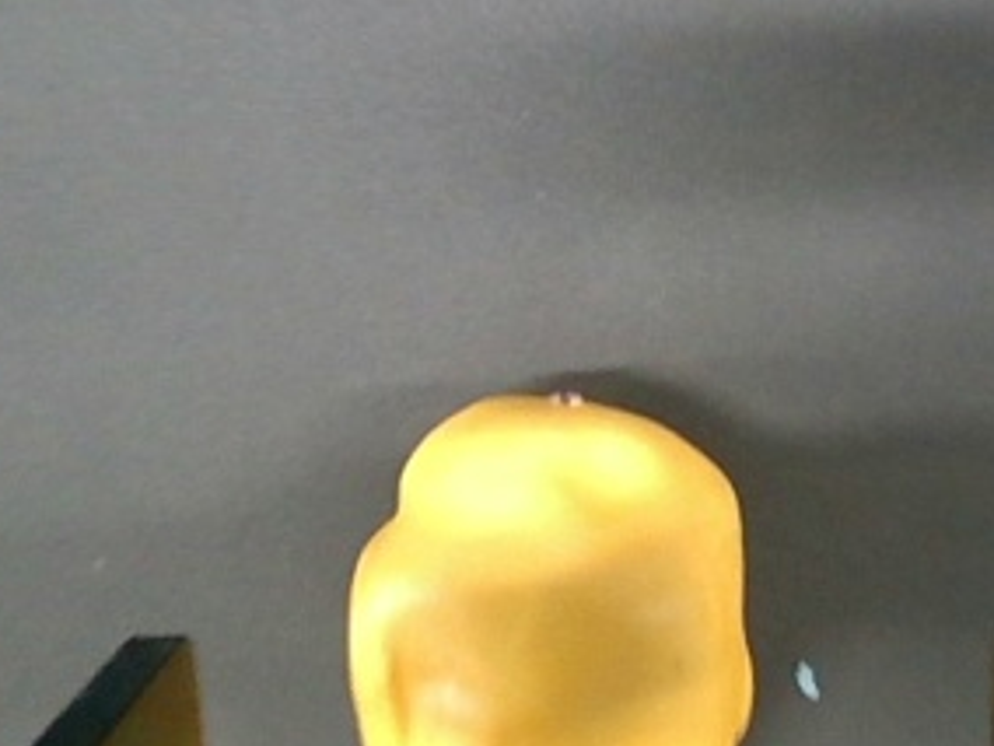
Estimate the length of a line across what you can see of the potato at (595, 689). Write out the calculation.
Real size: about 6.2 cm
Edge pixels: (354, 708), (755, 678)
Size in pixels = sqrt((755 - 354)^2 + (708 - 678)^2) = 402 px
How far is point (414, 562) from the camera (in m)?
0.20
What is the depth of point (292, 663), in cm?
24.8
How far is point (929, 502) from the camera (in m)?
0.24
